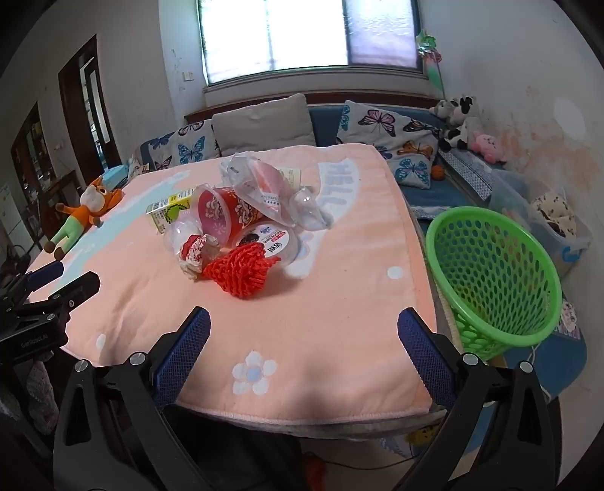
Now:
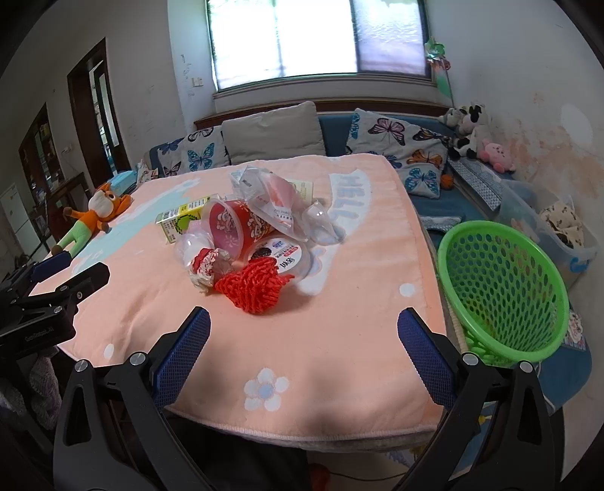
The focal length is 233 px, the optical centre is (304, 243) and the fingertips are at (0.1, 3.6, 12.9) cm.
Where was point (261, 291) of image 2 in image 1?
[248, 273]
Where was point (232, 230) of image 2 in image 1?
[221, 218]
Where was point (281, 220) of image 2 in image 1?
[268, 206]
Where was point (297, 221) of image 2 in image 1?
[285, 207]
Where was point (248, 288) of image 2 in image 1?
[235, 270]
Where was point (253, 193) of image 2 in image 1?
[240, 179]
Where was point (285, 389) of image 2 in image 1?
[273, 372]
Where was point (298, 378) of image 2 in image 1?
[286, 361]
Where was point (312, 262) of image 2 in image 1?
[300, 247]
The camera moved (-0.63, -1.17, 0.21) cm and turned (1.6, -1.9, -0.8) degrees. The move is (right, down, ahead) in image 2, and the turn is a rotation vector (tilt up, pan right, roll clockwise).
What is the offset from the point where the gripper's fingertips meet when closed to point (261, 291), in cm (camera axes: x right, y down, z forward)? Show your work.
Match in image 1: (248, 273)
Lens distortion: small
With the camera's turn undone = (248, 273) rotated by (-1.6, 1.9, 0.8) degrees = (255, 279)
Disparity in y = 279 - 291 = -12 px
Pixels from centre = 279 - 243 = 36 px
Depth = (focal length * move down - pixels from centre * move ahead) / disparity = (233 * (-1.17) - 36 * 0.21) / (-12) = (-272.61 - 7.56) / (-12) = -280.17 / (-12) = 23.3 cm
Right of the camera = (x - centre x) * depth / focal length = (261 - 304) * 23.3 / 233 = -4.3 cm
Down from the camera = (y - centre y) * depth / focal length = (291 - 243) * 23.3 / 233 = 4.8 cm
From the fingertips = (right, down, depth) - fingertips = (-4.3, 4.8, 23.3) - (0.1, 3.6, 12.9) = (-4.4, 1.2, 10.4) cm
Between the fingers? no
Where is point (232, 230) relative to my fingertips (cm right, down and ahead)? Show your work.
Match in image 1: (221, 218)
Lens distortion: small
With the camera's turn undone = (221, 218) rotated by (-1.6, 1.9, 0.8) degrees = (230, 224)
Disparity in y = 224 - 230 = -6 px, too small to triangulate
Depth ≈ 35.8 cm
Right of the camera ≈ -11.3 cm
Down from the camera ≈ -2.0 cm
From the fingertips = (right, down, depth) - fingertips = (-11.3, -2.0, 35.8) - (0.1, 3.6, 12.9) = (-11.4, -5.6, 22.9) cm
Between the fingers? no
